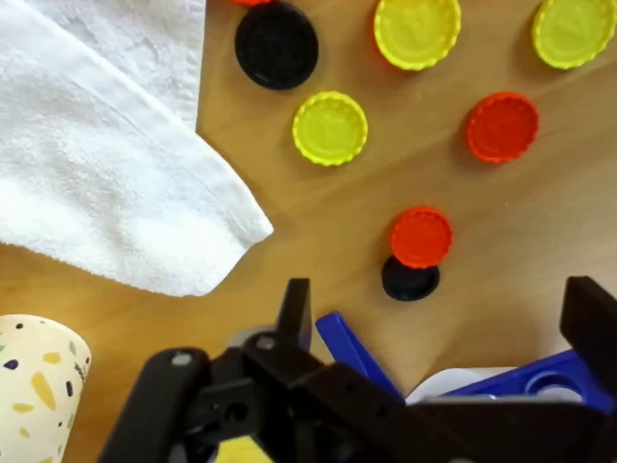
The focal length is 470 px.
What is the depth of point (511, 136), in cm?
21.1
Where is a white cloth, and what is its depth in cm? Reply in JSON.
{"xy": [84, 147], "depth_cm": 19.1}
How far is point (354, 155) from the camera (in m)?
0.21
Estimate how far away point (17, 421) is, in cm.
21.5
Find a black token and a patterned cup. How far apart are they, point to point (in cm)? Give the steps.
Black token: at (411, 281), depth ≈ 25.8 cm
Patterned cup: at (13, 386), depth ≈ 22.5 cm
Offset across the image ≈ 19.9 cm
Depth offset = 25.8 - 22.5 = 3.3 cm
Straight-line distance = √(offset across the image² + depth offset²) = √(19.9² + 3.3²) = 20.2 cm
